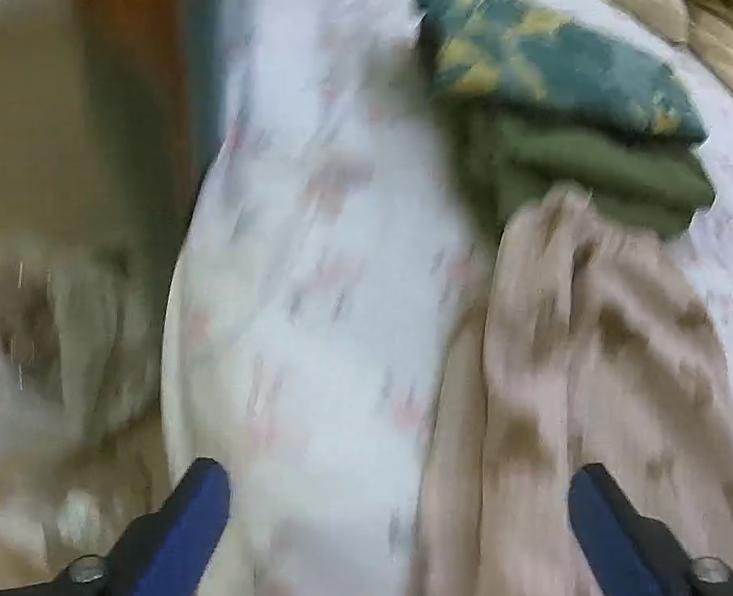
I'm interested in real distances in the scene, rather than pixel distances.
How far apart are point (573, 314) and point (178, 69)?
27.1 cm

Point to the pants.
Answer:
[571,462]

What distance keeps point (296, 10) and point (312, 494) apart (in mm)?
439

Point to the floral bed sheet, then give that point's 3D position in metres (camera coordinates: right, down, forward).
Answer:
(313,219), at (-0.035, -0.051, 0.320)

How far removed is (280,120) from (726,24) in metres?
0.940

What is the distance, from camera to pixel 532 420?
0.244 m

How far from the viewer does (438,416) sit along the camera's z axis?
272 millimetres

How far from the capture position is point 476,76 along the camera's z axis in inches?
13.50

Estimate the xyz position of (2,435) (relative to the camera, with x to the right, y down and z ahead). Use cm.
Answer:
(-44.9, 15.6, 47.3)

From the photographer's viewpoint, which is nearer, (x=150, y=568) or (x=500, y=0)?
(x=150, y=568)

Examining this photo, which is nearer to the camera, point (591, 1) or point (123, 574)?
point (123, 574)

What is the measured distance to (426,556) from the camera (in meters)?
0.224

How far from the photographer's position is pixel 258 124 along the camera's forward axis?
33.2 cm

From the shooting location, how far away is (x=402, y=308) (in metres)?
0.307

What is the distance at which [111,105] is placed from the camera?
0.221m

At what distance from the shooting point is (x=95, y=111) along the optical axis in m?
0.226

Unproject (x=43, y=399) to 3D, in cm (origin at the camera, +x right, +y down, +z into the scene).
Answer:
(-39.8, 11.5, 50.9)

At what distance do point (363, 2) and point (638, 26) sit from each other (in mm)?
534

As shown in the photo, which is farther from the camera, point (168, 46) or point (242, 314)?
point (242, 314)
